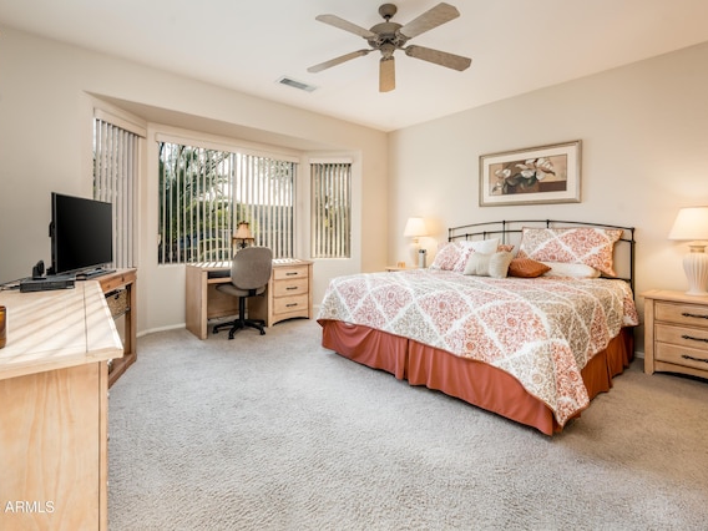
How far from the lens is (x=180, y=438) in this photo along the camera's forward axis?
2.10 metres

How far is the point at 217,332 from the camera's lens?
4.26 metres

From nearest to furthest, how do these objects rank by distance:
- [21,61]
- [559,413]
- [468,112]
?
1. [559,413]
2. [21,61]
3. [468,112]

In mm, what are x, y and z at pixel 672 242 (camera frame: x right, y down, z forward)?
(2824, -204, 3208)

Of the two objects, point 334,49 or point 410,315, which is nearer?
point 410,315

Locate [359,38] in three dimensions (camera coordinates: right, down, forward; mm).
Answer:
(50, -1907, 3117)

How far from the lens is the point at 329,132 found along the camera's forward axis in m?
5.06

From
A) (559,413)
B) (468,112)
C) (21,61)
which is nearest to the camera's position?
(559,413)

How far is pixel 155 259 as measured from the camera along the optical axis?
433 centimetres

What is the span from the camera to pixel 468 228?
187 inches

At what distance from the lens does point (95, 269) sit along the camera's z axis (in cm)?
311

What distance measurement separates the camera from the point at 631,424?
2.16 meters

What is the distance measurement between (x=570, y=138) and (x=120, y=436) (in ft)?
14.9

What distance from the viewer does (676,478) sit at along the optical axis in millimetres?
1677

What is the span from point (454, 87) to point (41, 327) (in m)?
4.09

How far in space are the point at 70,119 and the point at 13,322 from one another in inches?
107

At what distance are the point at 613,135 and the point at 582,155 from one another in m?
0.30

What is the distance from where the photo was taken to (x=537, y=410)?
2.04 meters

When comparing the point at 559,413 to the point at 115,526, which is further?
the point at 559,413

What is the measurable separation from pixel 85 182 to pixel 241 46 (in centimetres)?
183

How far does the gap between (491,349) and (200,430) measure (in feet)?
5.83

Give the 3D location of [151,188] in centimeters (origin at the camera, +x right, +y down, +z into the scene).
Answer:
(-228, -87, 428)

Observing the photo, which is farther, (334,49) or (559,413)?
(334,49)
